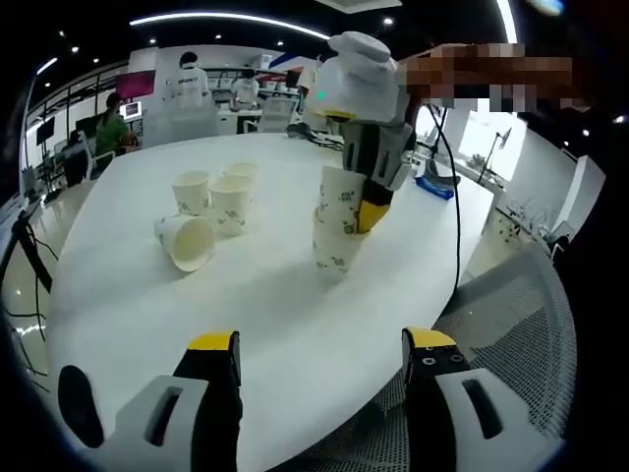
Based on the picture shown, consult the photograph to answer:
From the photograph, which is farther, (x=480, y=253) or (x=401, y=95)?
(x=480, y=253)

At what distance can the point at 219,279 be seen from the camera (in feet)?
0.81

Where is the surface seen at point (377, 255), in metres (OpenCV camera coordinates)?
(0.102, 0.037, 0.351)

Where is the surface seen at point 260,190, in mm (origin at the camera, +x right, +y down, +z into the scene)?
(-139, -103, 471)

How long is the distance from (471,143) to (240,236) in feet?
18.25

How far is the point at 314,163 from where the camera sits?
71.8 cm

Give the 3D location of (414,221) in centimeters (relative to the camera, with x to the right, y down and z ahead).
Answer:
(23.9, -3.0, 48.6)

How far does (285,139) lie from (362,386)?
3.633 feet

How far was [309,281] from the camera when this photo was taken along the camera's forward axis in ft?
0.90

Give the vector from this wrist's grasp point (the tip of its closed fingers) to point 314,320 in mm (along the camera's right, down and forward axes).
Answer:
(-3, 50, 104)

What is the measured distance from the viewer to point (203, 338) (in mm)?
88

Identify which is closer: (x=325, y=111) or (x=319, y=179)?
(x=325, y=111)

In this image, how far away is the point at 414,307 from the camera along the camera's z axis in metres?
0.27

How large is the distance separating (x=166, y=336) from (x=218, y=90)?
18.392 ft

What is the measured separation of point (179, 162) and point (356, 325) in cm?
71.2

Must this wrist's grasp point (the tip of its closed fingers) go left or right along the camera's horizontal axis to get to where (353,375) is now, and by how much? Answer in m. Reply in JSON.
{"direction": "right", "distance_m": 0.038}

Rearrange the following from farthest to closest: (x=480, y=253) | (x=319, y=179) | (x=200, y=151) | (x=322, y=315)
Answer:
(x=480, y=253), (x=200, y=151), (x=319, y=179), (x=322, y=315)

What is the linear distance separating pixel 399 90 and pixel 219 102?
5.59m

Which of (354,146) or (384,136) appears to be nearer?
(384,136)

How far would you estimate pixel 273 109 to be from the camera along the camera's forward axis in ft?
7.06

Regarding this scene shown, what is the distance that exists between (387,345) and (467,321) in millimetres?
157

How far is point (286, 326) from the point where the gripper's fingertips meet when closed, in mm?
109

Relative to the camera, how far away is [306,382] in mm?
165

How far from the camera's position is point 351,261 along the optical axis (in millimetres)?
267

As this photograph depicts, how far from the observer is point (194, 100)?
1.59 meters

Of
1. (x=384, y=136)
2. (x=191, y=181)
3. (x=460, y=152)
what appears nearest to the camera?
(x=384, y=136)

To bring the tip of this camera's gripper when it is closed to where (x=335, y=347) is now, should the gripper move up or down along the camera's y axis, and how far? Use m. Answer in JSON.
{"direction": "down", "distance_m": 0.074}
